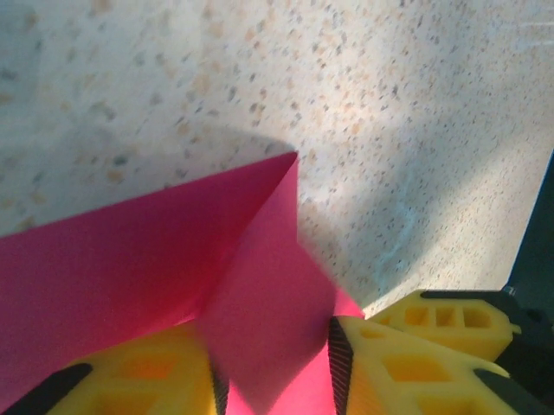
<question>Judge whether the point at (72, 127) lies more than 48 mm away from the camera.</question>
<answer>Yes.</answer>
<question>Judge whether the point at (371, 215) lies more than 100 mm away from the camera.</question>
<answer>Yes.</answer>
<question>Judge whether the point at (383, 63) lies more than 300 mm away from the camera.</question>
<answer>No.</answer>
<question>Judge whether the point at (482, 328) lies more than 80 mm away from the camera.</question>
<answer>Yes.</answer>
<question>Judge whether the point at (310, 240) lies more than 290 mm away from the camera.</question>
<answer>No.</answer>
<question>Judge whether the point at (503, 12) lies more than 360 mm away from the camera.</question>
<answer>No.</answer>
